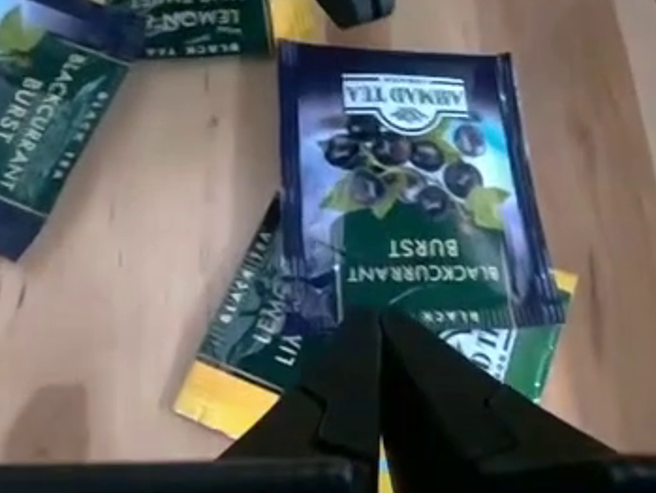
**Is the point at (532, 153) nearer to the point the photo was taken from than the point at (55, 343)? Return a boolean.**
False

**Give the depth of the point at (521, 32) relative to the camera.**
17.5 centimeters

**How far away does the point at (493, 61) sit from the point where this was shot?**
16.8 centimeters

**How much distance separates the camera from the blackcurrant sachet seen at (420, 187)?**
14.9 centimeters

**How far do you reckon the point at (55, 343) is from the blackcurrant sachet seen at (420, 187)?**
9.1 centimeters

**What depth does the camera see the point at (647, 155) at?**
16.7 centimeters

**What distance is the point at (371, 106) from the camera at?**
15.5 centimeters

**Depth to the point at (224, 10), please.**
16.2 centimeters

